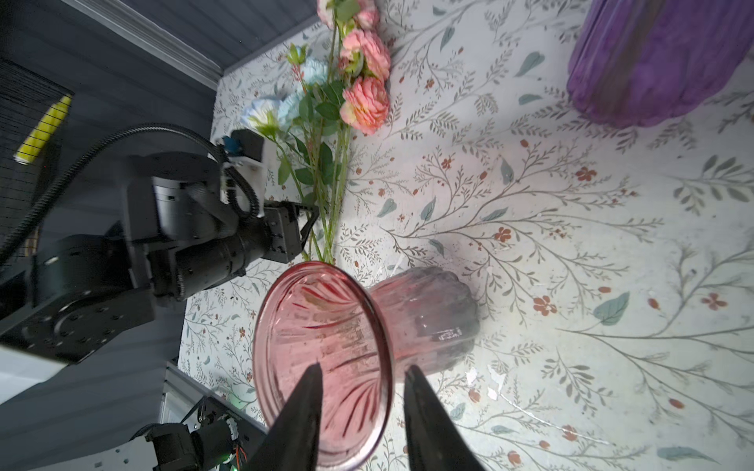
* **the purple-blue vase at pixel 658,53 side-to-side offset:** 20 centimeters to the right
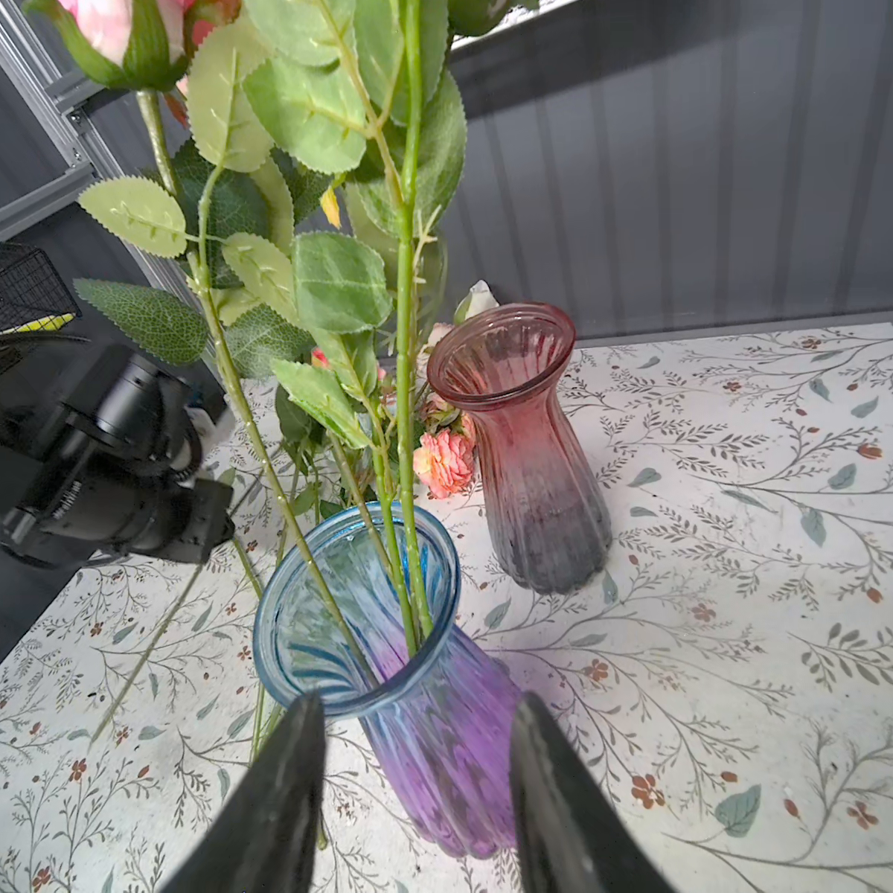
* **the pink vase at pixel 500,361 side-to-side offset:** 6 centimeters to the right
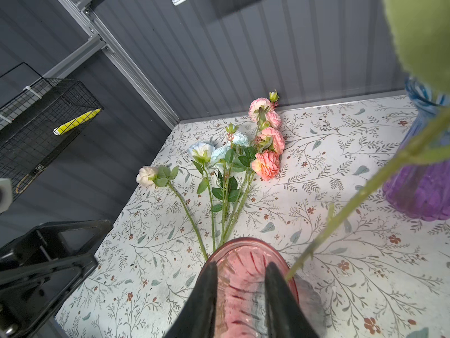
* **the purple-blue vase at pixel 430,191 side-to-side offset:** 27 centimeters to the right
